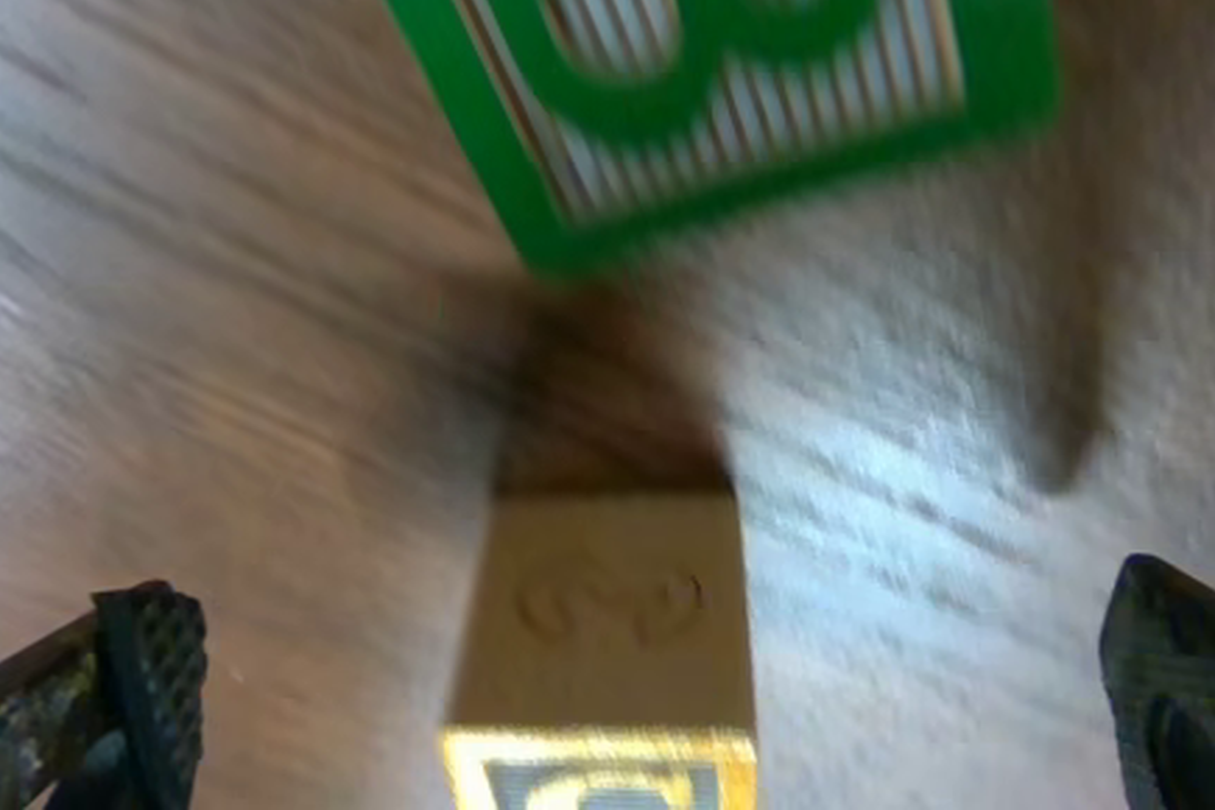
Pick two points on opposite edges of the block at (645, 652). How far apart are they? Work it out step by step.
Actual size: about 2.8 cm
Edges: (465, 652), (749, 652)
Size in pixels = 749 - 465 = 284 px
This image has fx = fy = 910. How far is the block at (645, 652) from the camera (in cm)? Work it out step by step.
Depth = focal length * actual size / size in pixels = 910 * 2.8 / 284 = 9.0 cm
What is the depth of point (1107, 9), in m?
0.071
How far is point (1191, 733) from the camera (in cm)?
8.0
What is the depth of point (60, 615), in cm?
12.5
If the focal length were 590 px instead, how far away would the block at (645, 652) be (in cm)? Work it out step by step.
Depth = focal length * actual size / size in pixels = 590 * 2.8 / 284 = 5.8 cm
